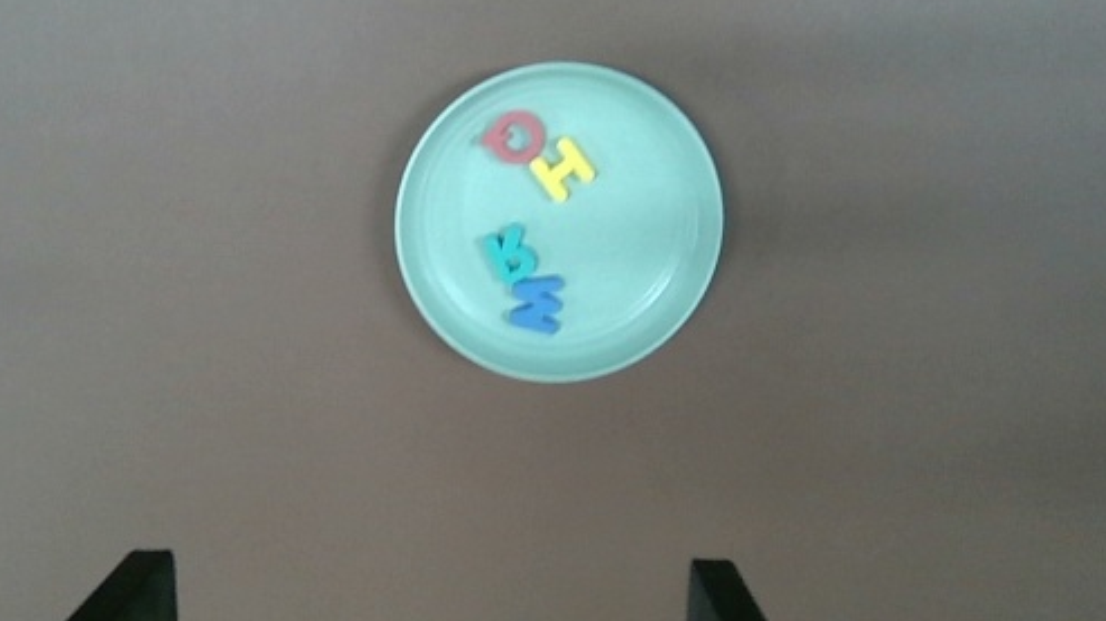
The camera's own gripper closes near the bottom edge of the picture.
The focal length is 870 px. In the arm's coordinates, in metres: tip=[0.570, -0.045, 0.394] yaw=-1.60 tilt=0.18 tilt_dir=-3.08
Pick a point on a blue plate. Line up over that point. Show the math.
Blue plate: at (559, 198)
Going straight down, the gripper lands at: (461, 207)
Error right in the picture ≈ 0.062 m
Error up in the picture ≈ 0.005 m
Picture right, in the arm's axes = (cos(yaw), sin(yaw)) = (cos(-1.60), sin(-1.60)) = (-0.029, -1.000)
Picture up, in the arm's axes = (-sin(yaw), cos(yaw)) = (1.000, -0.029)
Move = error right × picture right + error up × picture up = 0.062 × (-0.029, -1.000) + 0.005 × (1.000, -0.029) = (0.003, -0.062) m
New position = tip + move = (0.570, -0.045) + (0.003, -0.062) = (0.573, -0.107) m
Distance to move = √(0.003² + (-0.062)²) = 0.062 m
Already lined up (within 0.02 m)? 0.062 ≥ 0.02, so no
